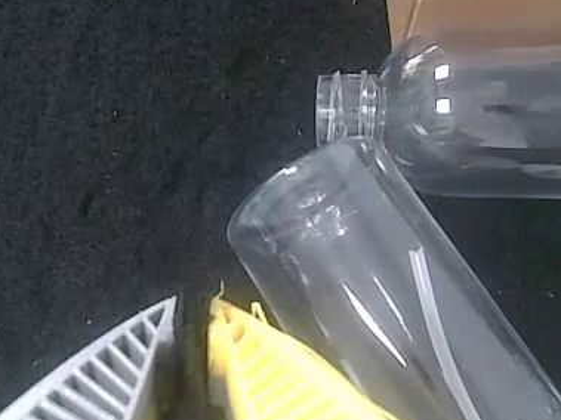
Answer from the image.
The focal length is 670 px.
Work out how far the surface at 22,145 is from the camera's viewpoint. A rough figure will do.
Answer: The estimated depth of the surface at 22,145 from the camera is 194 mm.
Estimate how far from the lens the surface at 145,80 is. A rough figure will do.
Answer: The camera sees the surface at 145,80 at a depth of 200 mm.
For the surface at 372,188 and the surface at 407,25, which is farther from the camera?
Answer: Out of the surface at 372,188 and the surface at 407,25, the one further from the camera is the surface at 407,25.
